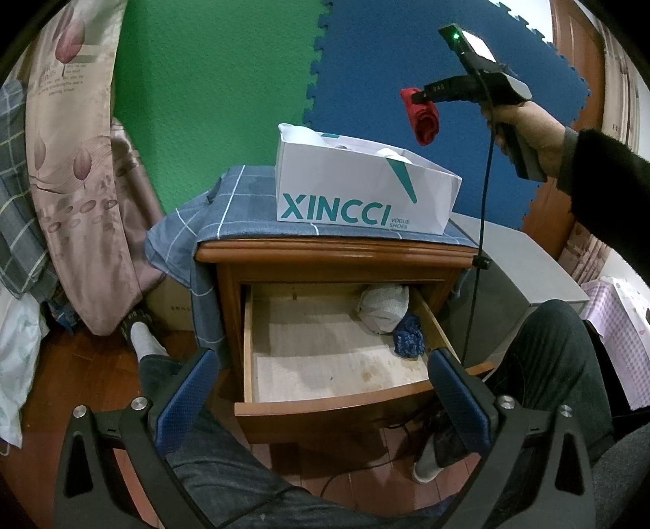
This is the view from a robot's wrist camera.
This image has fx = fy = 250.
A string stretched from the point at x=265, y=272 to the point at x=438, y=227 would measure two hundred ninety-five millimetres.
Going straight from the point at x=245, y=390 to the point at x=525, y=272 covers six hundred thirty-one millimetres.
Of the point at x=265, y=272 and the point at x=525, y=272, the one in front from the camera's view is the point at x=265, y=272.
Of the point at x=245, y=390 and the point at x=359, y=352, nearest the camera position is the point at x=245, y=390.
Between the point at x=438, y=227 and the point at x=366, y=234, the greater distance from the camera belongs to the point at x=438, y=227.
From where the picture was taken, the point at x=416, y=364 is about four hundred forty-eight millimetres away.
